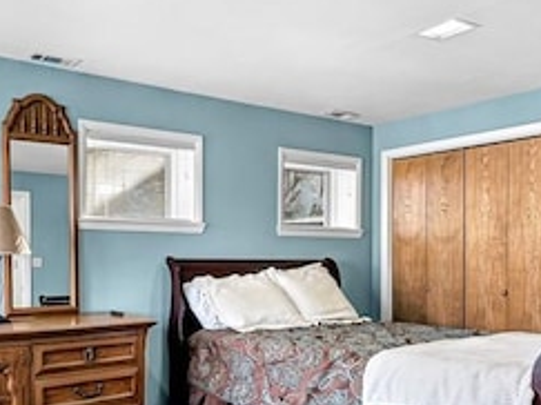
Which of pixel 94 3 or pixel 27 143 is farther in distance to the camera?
pixel 27 143

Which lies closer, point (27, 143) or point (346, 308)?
point (27, 143)

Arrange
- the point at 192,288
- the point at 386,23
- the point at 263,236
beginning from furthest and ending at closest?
the point at 263,236
the point at 192,288
the point at 386,23

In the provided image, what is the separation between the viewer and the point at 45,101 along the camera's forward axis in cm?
363

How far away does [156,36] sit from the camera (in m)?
3.37

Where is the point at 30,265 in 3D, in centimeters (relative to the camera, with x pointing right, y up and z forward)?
(-144, -37, 344)

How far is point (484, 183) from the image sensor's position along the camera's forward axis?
5.11 m

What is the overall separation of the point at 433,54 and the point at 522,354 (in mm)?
1842

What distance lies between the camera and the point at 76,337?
308 centimetres

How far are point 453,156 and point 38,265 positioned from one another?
335 centimetres

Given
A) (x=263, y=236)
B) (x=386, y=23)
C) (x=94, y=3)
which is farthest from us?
(x=263, y=236)

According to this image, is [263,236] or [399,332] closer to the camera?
[399,332]

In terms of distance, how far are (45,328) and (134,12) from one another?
5.37 feet

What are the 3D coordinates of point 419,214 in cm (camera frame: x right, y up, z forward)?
(113, -13, 546)

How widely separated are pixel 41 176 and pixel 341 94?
2.27 meters

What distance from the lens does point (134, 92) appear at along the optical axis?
163 inches

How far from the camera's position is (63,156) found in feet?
12.1

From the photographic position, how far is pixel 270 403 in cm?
336

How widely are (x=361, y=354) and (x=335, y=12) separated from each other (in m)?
1.66

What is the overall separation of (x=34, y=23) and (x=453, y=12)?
204cm

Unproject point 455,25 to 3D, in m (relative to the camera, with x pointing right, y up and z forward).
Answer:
(0.87, 0.87, 3.56)

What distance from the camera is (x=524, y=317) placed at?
15.8ft

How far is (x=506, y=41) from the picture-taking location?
3834mm
